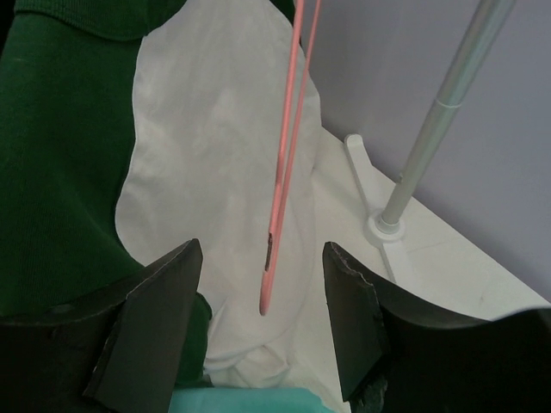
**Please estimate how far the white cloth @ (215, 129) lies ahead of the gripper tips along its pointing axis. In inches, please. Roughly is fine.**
7

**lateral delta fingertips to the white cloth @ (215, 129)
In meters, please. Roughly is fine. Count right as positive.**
-0.05

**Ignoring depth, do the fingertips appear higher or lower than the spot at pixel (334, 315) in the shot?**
higher

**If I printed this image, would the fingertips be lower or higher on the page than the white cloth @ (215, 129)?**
lower

